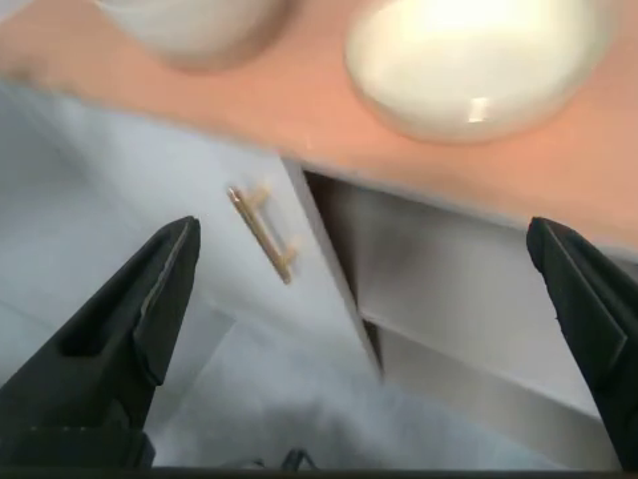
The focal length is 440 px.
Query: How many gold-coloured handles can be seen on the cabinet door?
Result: There is one gold-coloured handle.
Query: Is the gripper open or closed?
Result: The gripper is open.
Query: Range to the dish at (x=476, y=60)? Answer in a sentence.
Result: The camera is separated from the dish at (x=476, y=60) by 27.3 cm.
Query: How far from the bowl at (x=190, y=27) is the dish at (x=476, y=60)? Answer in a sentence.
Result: The segment joining the dish at (x=476, y=60) and the bowl at (x=190, y=27) has a length of 17.9 cm.
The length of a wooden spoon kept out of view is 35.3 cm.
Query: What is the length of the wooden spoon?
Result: 35.3 cm
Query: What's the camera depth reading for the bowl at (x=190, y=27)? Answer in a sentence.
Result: Seen from the camera, the bowl at (x=190, y=27) lies at a depth of 26.6 cm.
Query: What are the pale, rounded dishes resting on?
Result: They are resting on the orange-pink countertop.
